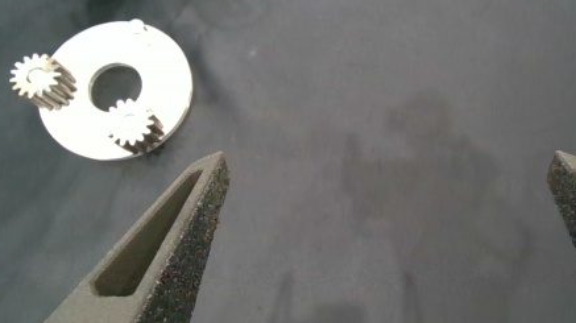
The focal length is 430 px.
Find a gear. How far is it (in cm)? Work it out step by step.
Position in the image: (42, 81)
Opposite edges: (30, 102), (56, 62)
Size in the image = √((56 − 30)² + (102 − 62)²) = 48 px
True size ≈ 4.1 cm
Depth = focal length × true size ÷ size in the image = 430 × 4.1 ÷ 48 = 36.7 cm
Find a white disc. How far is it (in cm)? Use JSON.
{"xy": [121, 44], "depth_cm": 39.8}
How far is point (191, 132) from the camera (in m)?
0.392
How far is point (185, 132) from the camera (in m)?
0.392
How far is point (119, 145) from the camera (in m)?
0.375
